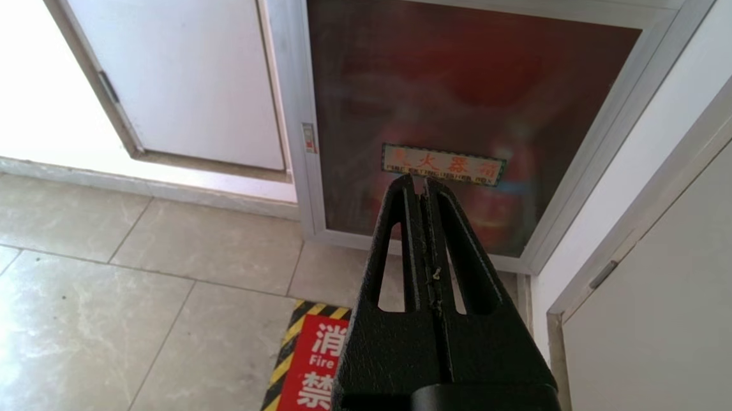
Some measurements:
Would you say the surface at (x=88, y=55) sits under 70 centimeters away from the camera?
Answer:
No
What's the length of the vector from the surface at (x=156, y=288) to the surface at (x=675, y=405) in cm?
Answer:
130.0
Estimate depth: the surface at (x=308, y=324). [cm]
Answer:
121.5
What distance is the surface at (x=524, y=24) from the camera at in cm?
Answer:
64.5
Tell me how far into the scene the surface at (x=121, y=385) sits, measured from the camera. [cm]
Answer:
110.4
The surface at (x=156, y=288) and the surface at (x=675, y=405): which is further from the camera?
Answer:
surface at (x=156, y=288)
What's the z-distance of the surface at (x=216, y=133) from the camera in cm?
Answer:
127.1
